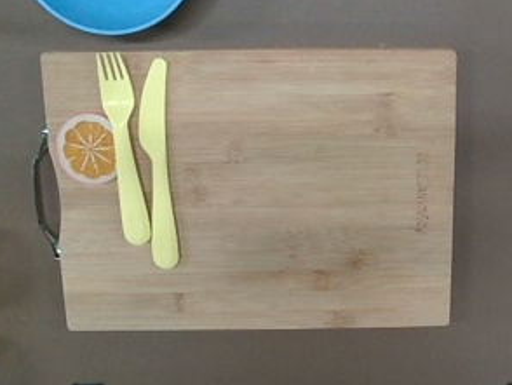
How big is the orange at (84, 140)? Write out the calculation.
True size: about 5.7 cm
Edges: (83, 113), (87, 183)
Size in pixels = sqrt((87 - 83)^2 + (183 - 113)^2) = 70 px
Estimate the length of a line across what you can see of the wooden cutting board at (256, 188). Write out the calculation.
True size: about 32.1 cm
Edges: (60, 191), (452, 187)
Size in pixels = sqrt((452 - 60)^2 + (191 - 187)^2) = 392 px
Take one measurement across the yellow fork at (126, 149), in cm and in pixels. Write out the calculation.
True size: about 15.7 cm
Edges: (110, 53), (142, 244)
Size in pixels = sqrt((142 - 110)^2 + (244 - 53)^2) = 194 px
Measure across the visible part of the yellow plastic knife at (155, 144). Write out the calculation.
True size: about 16.6 cm
Edges: (150, 67), (164, 267)
Size in pixels = sqrt((164 - 150)^2 + (267 - 67)^2) = 200 px
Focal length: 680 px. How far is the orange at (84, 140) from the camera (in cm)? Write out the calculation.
Distance from the camera = focal length * true size / size in pixels = 680 * 5.7 / 70 = 55.4 cm
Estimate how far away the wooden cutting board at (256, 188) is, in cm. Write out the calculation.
Distance from the camera = focal length * true size / size in pixels = 680 * 32.1 / 392 = 55.7 cm
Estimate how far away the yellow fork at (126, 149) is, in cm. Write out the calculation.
Distance from the camera = focal length * true size / size in pixels = 680 * 15.7 / 194 = 55.0 cm
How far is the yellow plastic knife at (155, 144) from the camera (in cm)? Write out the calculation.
Distance from the camera = focal length * true size / size in pixels = 680 * 16.6 / 200 = 56.4 cm
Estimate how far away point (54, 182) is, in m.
0.561
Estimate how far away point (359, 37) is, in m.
0.546
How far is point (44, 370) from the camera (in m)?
0.596
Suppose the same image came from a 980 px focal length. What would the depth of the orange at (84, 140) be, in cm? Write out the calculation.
Distance from the camera = focal length * true size / size in pixels = 980 * 5.7 / 70 = 79.8 cm
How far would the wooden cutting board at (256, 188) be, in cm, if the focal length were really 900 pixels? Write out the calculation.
Distance from the camera = focal length * true size / size in pixels = 900 * 32.1 / 392 = 73.7 cm
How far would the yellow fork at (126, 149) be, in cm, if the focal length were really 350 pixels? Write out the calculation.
Distance from the camera = focal length * true size / size in pixels = 350 * 15.7 / 194 = 28.3 cm
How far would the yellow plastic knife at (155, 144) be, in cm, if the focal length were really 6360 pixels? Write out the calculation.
Distance from the camera = focal length * true size / size in pixels = 6360 * 16.6 / 200 = 527.9 cm
